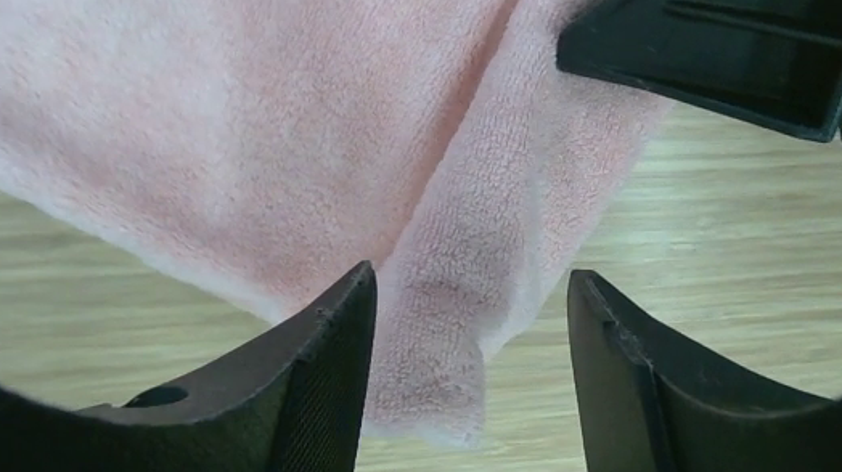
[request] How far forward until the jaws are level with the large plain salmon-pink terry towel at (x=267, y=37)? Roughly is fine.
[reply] about 100 mm
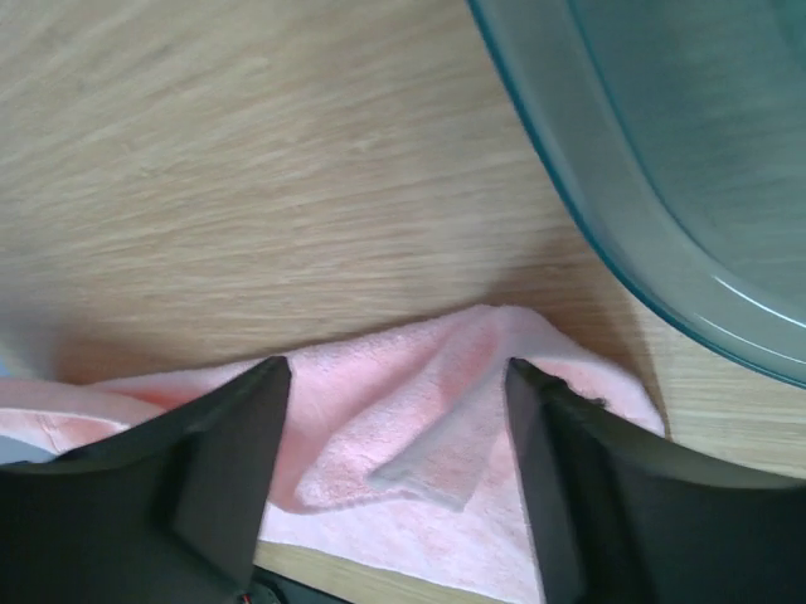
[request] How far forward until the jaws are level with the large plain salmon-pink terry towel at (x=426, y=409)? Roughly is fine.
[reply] about 34 mm
